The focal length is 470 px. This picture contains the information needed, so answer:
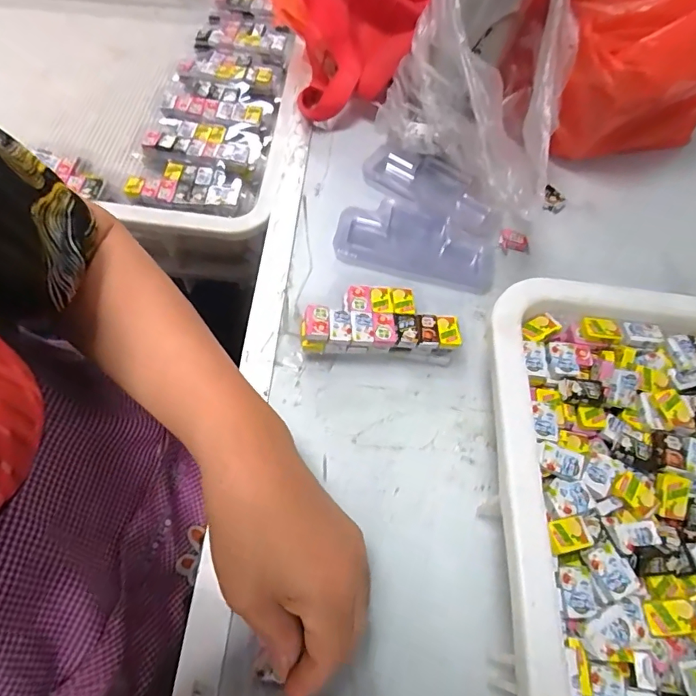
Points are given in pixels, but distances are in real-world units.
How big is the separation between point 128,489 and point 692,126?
0.704m

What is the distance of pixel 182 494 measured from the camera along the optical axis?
0.352 metres

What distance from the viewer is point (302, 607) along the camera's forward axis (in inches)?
8.32

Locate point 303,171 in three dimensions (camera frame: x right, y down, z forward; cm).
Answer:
(-4.4, -17.5, 46.4)

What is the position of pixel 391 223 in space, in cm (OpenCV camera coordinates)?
(4.0, -11.5, 43.3)

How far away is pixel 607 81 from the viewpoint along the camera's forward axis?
42.6cm

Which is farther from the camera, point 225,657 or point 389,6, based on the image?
point 389,6

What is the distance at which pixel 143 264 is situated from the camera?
313mm

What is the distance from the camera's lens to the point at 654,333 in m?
0.340

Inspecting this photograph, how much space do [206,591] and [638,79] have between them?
53.1 centimetres

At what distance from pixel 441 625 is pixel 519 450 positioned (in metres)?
0.116

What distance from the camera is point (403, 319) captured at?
36.0 cm

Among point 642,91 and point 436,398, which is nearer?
point 436,398

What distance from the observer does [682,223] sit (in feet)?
1.707

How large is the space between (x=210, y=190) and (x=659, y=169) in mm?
497

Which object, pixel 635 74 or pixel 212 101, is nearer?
pixel 635 74

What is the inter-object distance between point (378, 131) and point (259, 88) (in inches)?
7.75

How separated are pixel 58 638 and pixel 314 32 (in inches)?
21.62

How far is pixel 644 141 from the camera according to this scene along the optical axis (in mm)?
560

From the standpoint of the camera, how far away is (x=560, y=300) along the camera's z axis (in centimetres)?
33.5

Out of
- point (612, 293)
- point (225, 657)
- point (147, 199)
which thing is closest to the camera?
point (225, 657)

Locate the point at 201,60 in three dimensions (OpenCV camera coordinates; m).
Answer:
(-0.190, -0.370, 0.605)

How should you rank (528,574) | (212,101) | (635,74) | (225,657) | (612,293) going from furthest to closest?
(212,101) → (635,74) → (612,293) → (225,657) → (528,574)
